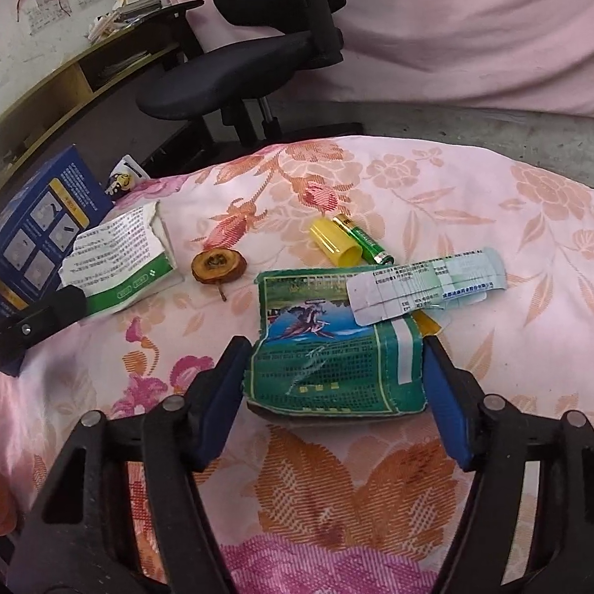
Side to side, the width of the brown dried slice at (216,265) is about 2.6cm.
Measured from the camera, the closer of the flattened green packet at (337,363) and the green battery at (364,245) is the flattened green packet.
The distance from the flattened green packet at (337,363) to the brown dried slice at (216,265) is 8.8cm.
